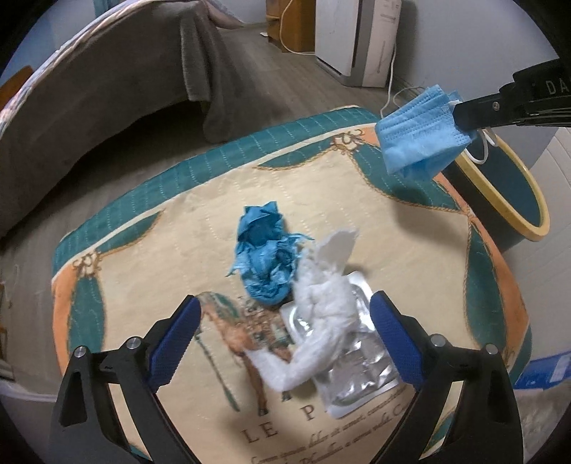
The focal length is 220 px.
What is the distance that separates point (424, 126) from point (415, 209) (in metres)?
0.091

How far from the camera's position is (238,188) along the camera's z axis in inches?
8.11

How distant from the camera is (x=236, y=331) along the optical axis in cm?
15.3

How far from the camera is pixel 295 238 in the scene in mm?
173

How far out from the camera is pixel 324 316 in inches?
4.84

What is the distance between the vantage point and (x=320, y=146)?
0.738 feet

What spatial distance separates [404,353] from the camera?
2.73 inches

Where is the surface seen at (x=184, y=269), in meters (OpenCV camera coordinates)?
(-0.088, 0.029, 0.175)

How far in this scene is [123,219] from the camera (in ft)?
0.618

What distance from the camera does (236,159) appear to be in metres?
0.216

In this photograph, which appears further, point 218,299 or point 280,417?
point 218,299

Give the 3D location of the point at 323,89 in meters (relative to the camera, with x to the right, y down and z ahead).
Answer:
(0.156, -0.614, 0.767)

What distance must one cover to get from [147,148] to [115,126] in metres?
0.168

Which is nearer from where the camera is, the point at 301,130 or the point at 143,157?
the point at 301,130

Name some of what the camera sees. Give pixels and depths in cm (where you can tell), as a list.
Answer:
- white tissue (321, 314): 12.4 cm
- patterned cushion (178, 250): 18.2 cm
- crumpled blue paper wad (266, 261): 14.4 cm
- yellow-rimmed bin (518, 200)
- folded blue face mask (418, 137): 12.7 cm
- silver foil packet (357, 375): 12.5 cm

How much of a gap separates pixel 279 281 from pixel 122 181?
686mm

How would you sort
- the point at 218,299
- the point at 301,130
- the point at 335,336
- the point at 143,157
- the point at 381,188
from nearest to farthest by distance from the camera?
1. the point at 335,336
2. the point at 218,299
3. the point at 381,188
4. the point at 301,130
5. the point at 143,157

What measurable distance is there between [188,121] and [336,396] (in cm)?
85.3
